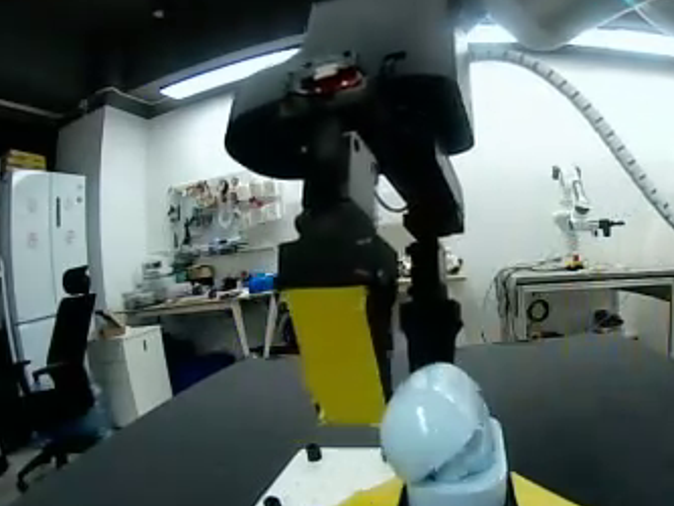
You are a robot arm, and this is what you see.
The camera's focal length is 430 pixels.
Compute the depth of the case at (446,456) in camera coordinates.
approximately 0.08 m
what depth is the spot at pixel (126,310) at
approximately 3.20 m
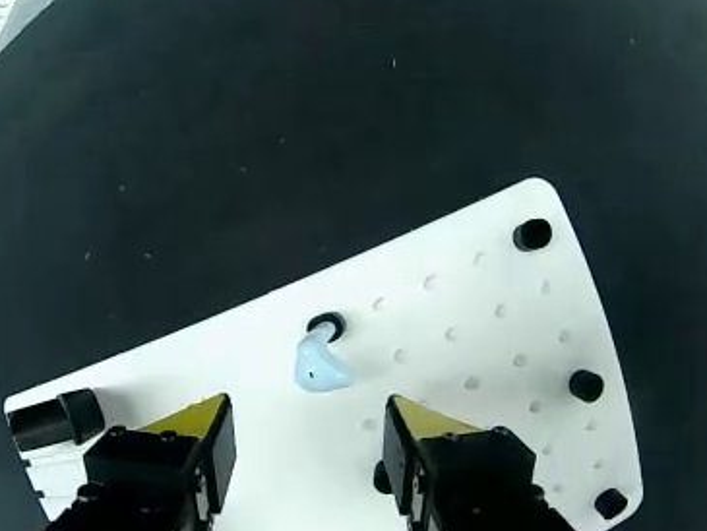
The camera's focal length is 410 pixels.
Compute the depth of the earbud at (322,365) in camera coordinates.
approximately 0.11 m
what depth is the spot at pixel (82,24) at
approximately 0.18 m
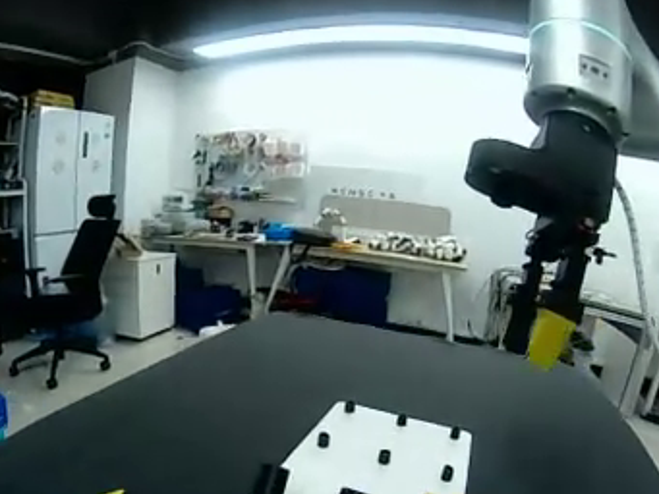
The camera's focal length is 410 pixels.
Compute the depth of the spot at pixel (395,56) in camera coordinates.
approximately 3.21 m
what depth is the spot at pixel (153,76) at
approximately 3.58 m
